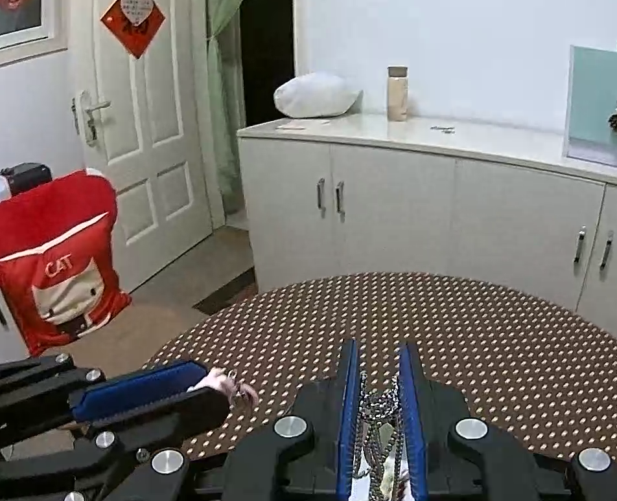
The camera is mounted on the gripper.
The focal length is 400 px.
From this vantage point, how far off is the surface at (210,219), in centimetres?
244.2 cm.
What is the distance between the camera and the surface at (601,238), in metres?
0.750 m.
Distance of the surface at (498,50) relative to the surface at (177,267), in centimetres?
183.3 cm.
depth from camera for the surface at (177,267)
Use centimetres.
211.2 cm.
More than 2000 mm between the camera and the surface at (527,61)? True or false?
False.
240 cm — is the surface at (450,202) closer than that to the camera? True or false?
True.
